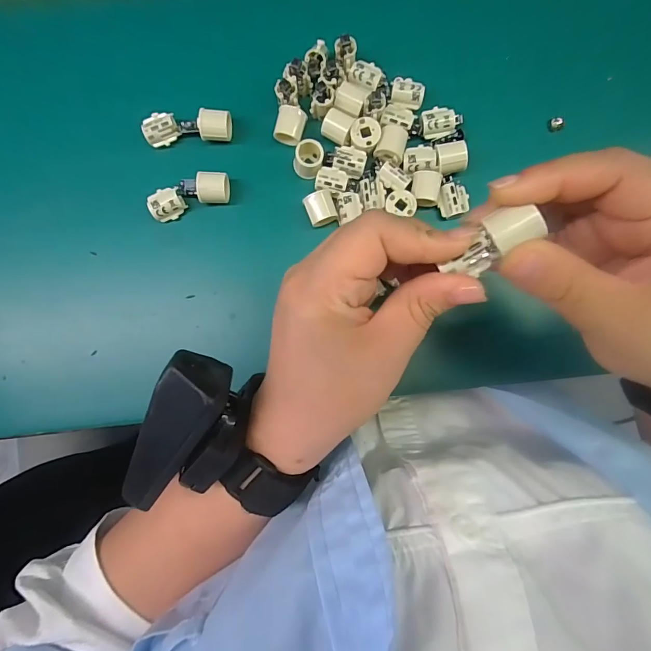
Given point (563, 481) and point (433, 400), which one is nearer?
point (563, 481)

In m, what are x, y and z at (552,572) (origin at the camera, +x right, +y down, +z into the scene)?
(0.084, 0.091, 0.147)

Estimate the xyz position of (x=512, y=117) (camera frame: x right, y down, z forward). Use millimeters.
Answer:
(143, -159, 303)

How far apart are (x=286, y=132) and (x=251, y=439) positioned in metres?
0.199

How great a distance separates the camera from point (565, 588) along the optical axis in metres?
0.142

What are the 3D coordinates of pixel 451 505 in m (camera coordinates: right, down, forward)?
(0.052, 0.074, 0.163)

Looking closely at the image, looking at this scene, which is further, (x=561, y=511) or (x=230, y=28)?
(x=230, y=28)

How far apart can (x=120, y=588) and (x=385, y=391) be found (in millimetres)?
178

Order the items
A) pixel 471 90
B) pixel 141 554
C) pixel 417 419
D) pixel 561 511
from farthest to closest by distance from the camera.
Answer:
1. pixel 471 90
2. pixel 417 419
3. pixel 141 554
4. pixel 561 511

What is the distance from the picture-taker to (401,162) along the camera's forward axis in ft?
0.879

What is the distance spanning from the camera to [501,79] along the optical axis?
30.5 centimetres

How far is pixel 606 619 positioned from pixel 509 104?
0.322m

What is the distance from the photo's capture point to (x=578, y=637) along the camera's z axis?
0.439 ft

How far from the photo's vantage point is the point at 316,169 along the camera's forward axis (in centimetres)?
26.9

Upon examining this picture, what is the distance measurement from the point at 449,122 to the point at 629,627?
27.3 cm

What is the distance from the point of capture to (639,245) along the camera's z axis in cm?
14.9

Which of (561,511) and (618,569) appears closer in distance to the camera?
(618,569)

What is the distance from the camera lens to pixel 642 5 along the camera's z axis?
0.934 feet

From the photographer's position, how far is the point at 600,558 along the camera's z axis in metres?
0.141

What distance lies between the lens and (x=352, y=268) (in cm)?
14.7

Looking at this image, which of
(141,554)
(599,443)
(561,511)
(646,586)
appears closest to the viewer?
(646,586)

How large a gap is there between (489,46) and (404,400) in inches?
10.94

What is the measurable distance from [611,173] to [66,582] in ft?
1.067
